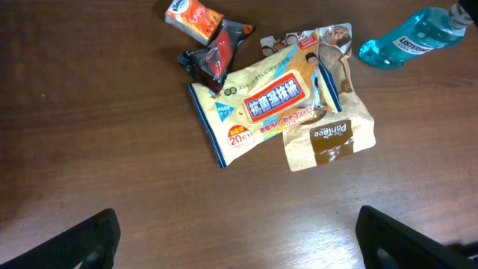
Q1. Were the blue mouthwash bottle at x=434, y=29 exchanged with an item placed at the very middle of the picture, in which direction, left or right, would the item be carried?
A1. right

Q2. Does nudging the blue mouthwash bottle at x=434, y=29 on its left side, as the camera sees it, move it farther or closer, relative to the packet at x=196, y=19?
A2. farther

